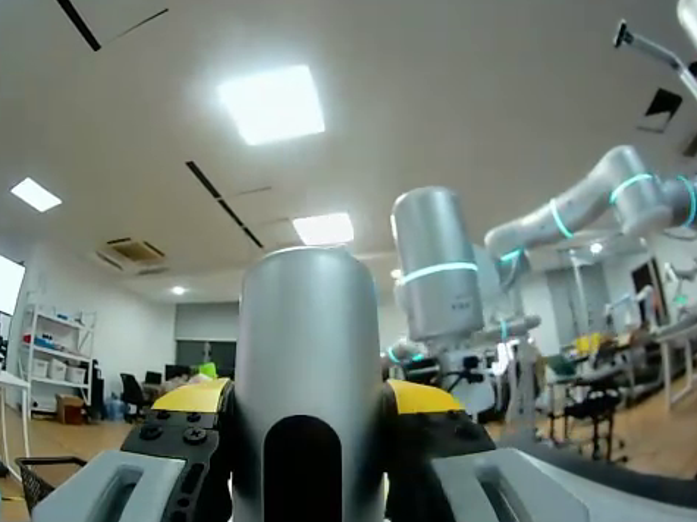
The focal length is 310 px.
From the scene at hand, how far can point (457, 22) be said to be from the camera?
1363mm

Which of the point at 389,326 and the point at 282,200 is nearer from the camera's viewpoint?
the point at 282,200

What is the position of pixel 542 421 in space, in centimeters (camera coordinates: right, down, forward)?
(193.5, 156.1, 230.7)

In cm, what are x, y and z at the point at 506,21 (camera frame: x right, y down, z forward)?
(103.7, -144.3, 129.9)

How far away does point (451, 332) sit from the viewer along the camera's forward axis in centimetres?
33.0

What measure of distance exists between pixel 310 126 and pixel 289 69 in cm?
50.4

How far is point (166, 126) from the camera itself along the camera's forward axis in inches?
72.69

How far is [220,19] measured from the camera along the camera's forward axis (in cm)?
120.9

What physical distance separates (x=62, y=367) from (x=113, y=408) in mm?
1172

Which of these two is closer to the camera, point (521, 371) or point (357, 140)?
point (521, 371)

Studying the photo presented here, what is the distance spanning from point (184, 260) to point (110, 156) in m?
2.215

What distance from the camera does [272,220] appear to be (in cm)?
326.3

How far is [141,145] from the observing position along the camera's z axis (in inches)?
77.01

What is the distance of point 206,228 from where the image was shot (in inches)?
127.73

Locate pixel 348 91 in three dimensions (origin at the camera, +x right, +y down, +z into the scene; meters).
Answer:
(0.024, -1.127, 1.858)

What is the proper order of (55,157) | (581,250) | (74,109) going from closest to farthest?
(74,109) → (55,157) → (581,250)

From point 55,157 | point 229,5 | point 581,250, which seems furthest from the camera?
point 581,250

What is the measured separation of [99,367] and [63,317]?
1091 millimetres

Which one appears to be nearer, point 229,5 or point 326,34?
point 229,5

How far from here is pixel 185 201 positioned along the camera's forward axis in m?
2.741

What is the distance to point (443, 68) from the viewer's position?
5.554 ft

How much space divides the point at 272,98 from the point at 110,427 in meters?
4.484

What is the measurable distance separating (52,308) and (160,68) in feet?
12.907
